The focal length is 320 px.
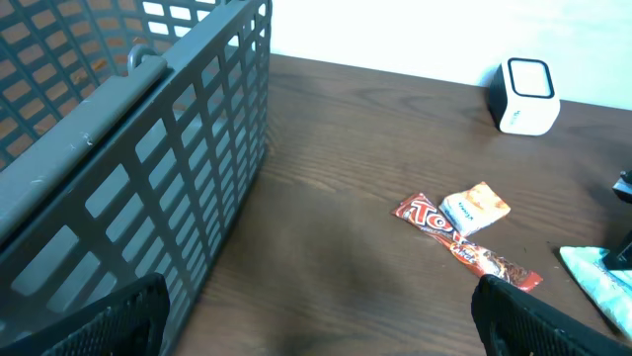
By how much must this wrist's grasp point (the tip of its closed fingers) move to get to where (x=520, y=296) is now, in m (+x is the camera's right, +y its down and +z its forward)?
(0.050, -0.005, -0.018)

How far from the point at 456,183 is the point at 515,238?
4.18 inches

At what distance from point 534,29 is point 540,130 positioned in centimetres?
17.9

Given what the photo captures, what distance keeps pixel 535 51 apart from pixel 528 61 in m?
0.054

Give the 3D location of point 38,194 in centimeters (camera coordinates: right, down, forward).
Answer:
(-8.5, 0.5, 9.6)

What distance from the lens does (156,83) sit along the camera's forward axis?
0.143 meters

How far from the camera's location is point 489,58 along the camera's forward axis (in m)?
0.606

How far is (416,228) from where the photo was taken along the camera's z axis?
16.47 inches

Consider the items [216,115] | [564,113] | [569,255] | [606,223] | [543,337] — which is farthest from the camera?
[564,113]

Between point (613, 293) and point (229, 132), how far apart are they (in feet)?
1.438

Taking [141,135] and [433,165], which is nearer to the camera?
[141,135]

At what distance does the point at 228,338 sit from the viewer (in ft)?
1.067

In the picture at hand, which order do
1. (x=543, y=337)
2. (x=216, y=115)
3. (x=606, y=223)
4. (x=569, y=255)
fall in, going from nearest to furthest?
(x=543, y=337)
(x=216, y=115)
(x=569, y=255)
(x=606, y=223)

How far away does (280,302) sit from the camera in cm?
35.1

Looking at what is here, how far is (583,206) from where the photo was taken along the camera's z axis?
0.457 m

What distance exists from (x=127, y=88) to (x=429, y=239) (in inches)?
14.76

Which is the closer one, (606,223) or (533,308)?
(533,308)

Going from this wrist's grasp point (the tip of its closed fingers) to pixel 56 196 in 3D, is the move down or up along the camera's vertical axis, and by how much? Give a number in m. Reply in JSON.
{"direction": "up", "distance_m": 0.028}

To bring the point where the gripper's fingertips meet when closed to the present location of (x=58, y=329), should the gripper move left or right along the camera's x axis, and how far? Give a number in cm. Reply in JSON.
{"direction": "left", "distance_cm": 5.1}

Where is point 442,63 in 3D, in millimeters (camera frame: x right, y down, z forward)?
(247, -227, 633)

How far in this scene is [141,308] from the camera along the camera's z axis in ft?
0.282

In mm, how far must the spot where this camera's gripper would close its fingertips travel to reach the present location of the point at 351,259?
302

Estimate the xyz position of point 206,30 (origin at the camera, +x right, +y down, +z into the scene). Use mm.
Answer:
(-63, -83, 179)

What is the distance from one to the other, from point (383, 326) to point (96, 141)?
32.0 cm

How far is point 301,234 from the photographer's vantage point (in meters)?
0.406

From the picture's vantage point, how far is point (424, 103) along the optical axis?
1.962 ft

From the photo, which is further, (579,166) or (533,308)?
(579,166)
